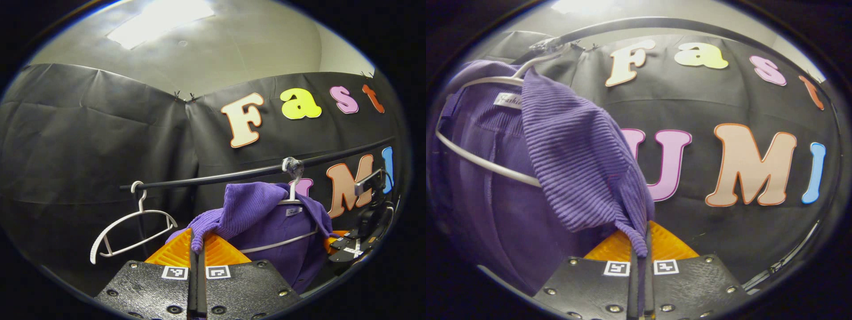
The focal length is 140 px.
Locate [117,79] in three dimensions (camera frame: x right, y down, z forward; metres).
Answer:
(-0.438, -0.445, 0.461)

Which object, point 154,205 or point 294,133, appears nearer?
point 154,205

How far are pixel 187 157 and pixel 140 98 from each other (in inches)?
17.12

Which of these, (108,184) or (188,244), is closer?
(188,244)

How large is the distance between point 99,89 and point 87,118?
0.580ft

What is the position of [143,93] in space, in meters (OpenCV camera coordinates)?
(-0.346, -0.396, 0.596)

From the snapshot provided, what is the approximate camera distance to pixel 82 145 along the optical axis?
1.005 feet

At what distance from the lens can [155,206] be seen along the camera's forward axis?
0.51m

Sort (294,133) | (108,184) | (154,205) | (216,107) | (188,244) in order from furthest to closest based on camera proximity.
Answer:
(216,107)
(294,133)
(154,205)
(108,184)
(188,244)

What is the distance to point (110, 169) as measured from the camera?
0.38m

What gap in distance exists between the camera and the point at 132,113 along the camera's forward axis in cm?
52.1

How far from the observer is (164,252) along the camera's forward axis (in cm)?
8.1

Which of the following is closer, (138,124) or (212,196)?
(138,124)

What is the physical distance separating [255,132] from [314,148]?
0.32 metres

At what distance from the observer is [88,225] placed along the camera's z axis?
0.25 metres

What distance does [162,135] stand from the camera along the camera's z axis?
2.102ft

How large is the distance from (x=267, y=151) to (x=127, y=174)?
0.61m

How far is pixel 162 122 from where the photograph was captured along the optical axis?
66.5 centimetres

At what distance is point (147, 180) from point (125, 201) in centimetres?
13.8

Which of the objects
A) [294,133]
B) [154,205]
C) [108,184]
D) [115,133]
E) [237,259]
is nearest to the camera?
[237,259]

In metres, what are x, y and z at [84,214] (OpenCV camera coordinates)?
(-0.374, 0.184, 0.258)

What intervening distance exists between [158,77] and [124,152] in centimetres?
154.9

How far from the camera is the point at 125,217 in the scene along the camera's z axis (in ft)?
0.80
